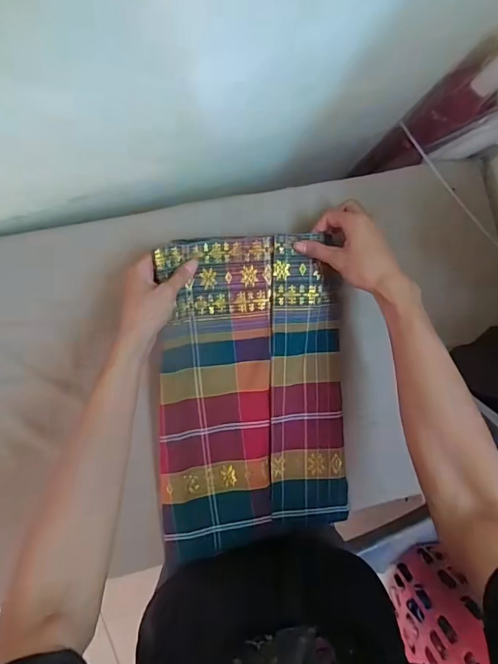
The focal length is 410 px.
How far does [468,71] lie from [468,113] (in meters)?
0.062

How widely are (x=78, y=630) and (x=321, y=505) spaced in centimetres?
33.6

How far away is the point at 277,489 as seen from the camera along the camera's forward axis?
0.584 metres

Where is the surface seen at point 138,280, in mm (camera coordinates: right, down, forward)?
(-133, -63, 507)

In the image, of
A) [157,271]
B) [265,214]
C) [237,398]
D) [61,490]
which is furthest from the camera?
[265,214]

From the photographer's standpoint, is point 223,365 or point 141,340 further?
point 223,365

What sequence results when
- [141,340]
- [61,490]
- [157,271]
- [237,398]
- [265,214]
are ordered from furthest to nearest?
[265,214], [237,398], [157,271], [141,340], [61,490]

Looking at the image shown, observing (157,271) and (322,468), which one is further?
(322,468)

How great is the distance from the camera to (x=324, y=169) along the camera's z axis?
0.648 meters

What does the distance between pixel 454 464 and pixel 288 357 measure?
244mm

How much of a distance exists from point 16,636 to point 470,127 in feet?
2.464

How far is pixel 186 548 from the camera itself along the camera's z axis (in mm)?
573

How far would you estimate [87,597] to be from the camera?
0.356 meters

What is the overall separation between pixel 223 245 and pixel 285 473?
0.325 metres

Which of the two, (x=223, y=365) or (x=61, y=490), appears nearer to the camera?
(x=61, y=490)

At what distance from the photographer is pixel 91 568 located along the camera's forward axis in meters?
0.366

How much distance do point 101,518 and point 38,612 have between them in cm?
7.8

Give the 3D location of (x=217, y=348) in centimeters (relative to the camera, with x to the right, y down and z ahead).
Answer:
(-4.2, 2.2, 56.6)

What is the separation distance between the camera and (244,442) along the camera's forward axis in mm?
574

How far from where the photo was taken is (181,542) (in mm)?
574

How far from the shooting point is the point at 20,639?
309 mm

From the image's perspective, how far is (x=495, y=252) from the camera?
61.1 cm

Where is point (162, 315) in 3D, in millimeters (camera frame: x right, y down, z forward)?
(-100, -20, 485)
